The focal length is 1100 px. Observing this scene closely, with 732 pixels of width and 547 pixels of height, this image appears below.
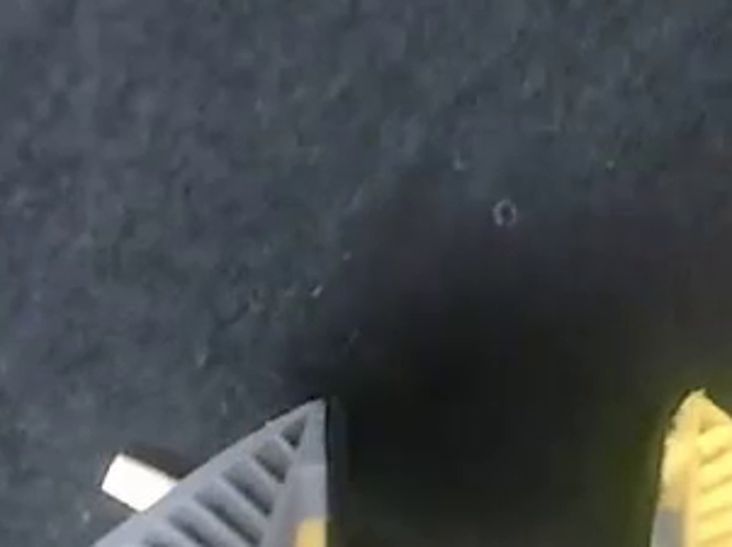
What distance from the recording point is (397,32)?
3.73 inches

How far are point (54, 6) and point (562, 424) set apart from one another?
0.062 meters

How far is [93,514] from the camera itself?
117 millimetres

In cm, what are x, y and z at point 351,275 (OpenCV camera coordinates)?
(-0.1, 0.0, 10.5)

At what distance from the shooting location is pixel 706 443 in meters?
0.108

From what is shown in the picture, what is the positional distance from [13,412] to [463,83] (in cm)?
5.5

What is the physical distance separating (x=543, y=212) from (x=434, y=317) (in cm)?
1.5

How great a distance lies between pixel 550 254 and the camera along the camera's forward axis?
0.104m

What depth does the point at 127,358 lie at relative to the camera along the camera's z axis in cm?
10.9

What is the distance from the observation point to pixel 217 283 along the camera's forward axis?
0.345ft

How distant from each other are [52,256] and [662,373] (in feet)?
0.196

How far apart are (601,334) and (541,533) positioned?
0.025 m

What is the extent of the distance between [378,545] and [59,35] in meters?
0.061

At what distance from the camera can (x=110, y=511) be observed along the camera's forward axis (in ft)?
0.388

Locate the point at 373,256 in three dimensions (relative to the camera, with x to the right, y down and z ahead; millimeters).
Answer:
(1, -2, 104)

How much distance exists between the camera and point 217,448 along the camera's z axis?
114 mm

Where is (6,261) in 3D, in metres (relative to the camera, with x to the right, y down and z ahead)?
(-0.033, -0.001, 0.105)

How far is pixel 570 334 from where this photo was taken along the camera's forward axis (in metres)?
0.108
